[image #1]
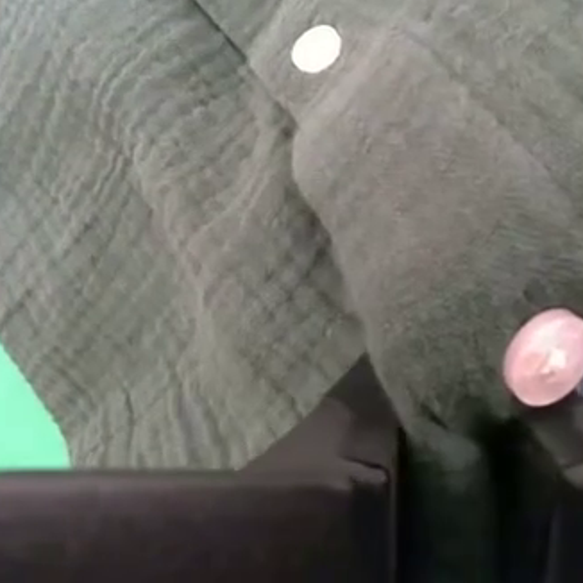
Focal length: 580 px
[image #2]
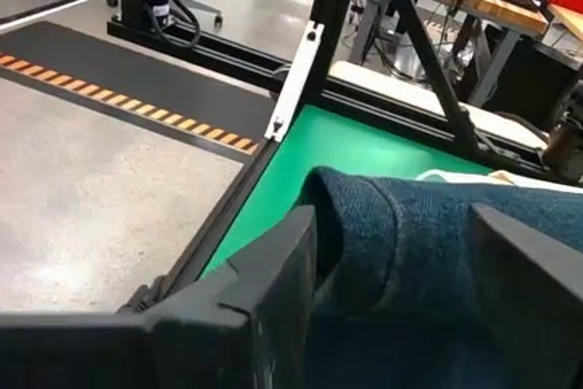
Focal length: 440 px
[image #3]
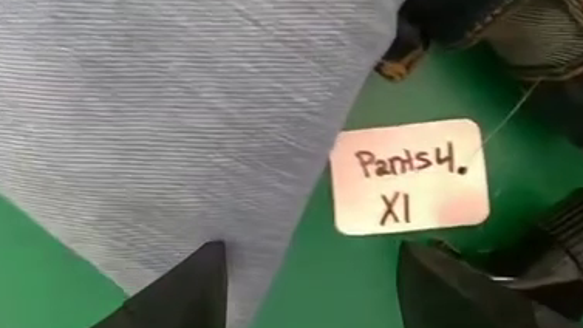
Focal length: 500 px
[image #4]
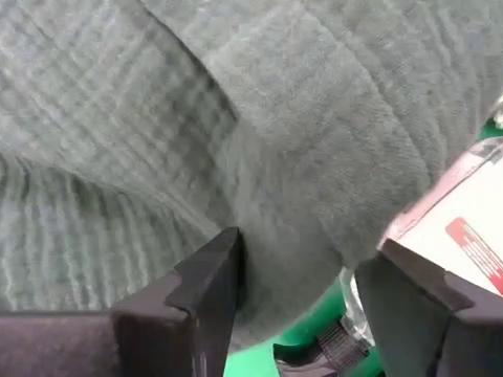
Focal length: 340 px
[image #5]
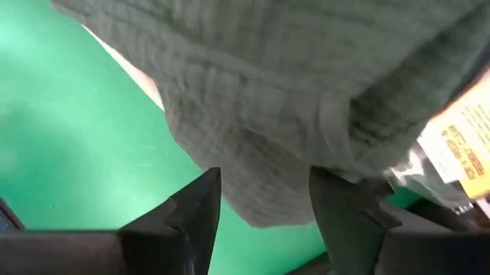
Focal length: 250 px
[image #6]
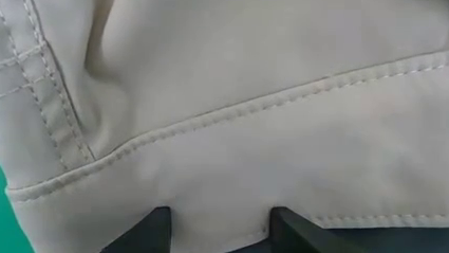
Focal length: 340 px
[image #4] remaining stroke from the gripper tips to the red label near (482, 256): 0.083 m.
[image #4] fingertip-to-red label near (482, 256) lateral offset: 0.122 m to the right.
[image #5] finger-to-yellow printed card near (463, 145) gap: 0.132 m.
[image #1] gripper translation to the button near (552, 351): 0.011 m to the right, 0.020 m up and 0.032 m back.
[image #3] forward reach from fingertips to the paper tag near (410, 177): 0.059 m.
